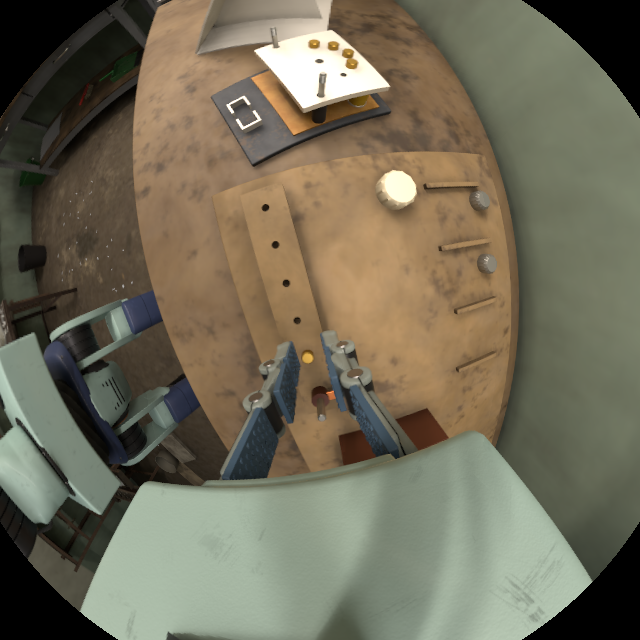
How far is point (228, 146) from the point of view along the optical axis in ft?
0.616

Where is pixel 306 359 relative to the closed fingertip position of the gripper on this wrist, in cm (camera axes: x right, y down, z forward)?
(-0.6, 0.7, 4.5)

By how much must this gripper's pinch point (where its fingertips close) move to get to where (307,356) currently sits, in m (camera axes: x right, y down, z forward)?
(-0.005, 0.004, 0.044)

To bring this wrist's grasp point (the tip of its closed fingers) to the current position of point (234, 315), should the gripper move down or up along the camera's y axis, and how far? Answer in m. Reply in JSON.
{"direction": "up", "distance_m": 0.035}

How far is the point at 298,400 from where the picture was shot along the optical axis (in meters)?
0.256

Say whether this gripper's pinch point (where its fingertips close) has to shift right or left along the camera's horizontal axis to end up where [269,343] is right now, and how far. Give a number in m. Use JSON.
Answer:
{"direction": "left", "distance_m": 0.046}

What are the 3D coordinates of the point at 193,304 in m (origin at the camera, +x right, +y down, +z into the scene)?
(-0.144, -0.018, 0.233)

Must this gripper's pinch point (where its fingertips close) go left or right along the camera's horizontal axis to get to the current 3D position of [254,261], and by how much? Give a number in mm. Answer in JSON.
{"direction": "left", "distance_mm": 57}

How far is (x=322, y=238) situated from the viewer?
211 mm

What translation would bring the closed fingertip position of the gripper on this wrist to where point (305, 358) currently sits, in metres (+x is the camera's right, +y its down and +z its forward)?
(-0.006, 0.006, 0.045)

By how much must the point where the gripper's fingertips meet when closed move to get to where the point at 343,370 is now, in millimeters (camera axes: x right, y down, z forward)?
(20, -3, -48)

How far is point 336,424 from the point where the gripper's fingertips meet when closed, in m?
0.147

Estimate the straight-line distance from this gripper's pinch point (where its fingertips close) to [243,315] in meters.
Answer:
0.110

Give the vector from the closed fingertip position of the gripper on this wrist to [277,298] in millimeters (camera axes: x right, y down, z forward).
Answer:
(-31, -50, 37)

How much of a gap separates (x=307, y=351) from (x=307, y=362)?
0.011 metres

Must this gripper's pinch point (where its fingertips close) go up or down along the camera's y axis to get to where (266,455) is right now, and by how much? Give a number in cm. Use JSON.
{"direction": "down", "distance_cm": 3.3}

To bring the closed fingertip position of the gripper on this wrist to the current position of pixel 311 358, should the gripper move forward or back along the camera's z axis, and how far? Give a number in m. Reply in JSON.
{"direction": "forward", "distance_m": 0.045}

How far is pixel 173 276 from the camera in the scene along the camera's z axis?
0.223 metres
